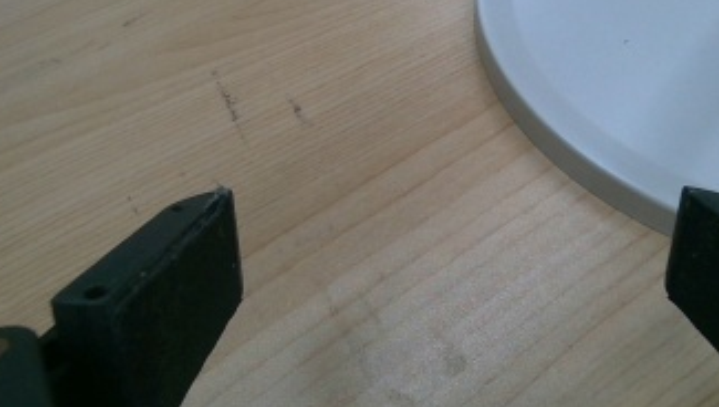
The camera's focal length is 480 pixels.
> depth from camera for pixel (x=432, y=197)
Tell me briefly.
It's roughly 15.0 centimetres from the lens.
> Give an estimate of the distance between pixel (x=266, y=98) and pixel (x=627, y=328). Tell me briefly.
I get 14.1 centimetres.
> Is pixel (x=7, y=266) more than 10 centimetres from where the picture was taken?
yes
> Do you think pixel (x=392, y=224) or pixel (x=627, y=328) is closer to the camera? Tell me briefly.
Pixel (x=627, y=328) is in front.
